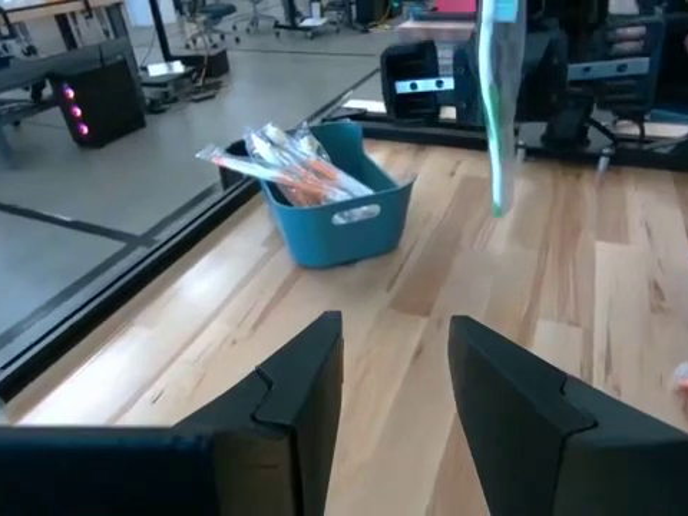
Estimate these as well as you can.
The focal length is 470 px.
- Tell me how far into the scene the surface at (42, 338) sits, measured from the camera.
- 0.40 metres
- Need depth of the surface at (602, 188) from the camera.
- 0.58 metres
- Less than 6 metres from the camera: is that where the surface at (139, 63) is? Reply YES or NO.
- YES
- Roughly how far is the surface at (602, 188) from the surface at (313, 440) in the actual scene?
- 0.62 metres
- What's the z-distance of the surface at (75, 156) from the camera?
- 3.24 metres
- Distance of the surface at (313, 440) from camera < 0.14 metres? Reply YES or NO.
- YES
- How far back is the surface at (228, 22) relative to the surface at (62, 101), as seen by the camera?
- 2.73 metres
